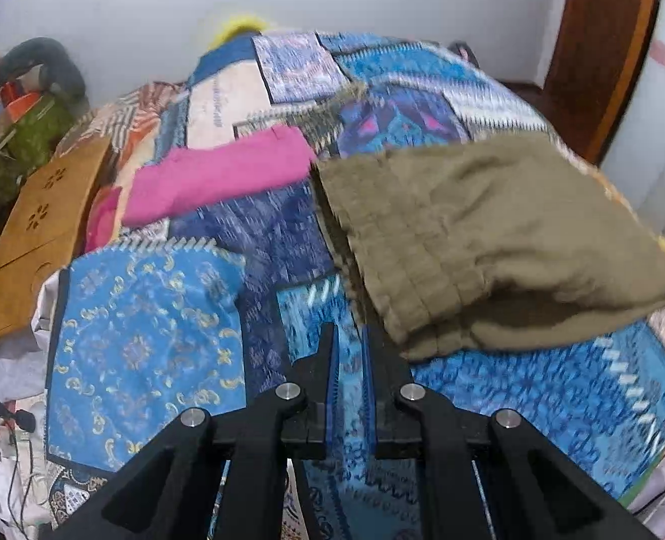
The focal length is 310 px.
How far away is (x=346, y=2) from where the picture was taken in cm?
111.5

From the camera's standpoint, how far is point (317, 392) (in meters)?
0.082

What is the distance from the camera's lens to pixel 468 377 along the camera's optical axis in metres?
0.143

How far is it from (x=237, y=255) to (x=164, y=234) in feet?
0.250

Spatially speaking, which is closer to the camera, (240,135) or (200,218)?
(200,218)

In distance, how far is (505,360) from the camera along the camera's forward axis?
142mm

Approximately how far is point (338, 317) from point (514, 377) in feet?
0.378

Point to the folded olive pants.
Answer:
[476, 231]

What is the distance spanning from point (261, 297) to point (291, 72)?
1.750 ft

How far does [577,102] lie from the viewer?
1.399 meters

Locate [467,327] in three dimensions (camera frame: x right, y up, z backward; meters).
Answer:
(0.071, -0.031, -0.150)

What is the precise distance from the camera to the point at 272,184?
1.115 ft

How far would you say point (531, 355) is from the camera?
0.455ft

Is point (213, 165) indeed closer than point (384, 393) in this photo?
No

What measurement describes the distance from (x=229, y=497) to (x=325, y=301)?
0.169 meters

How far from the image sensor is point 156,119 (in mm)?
715

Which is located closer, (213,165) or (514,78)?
(213,165)

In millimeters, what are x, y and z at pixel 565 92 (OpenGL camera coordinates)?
(1655, 1259, -1462)
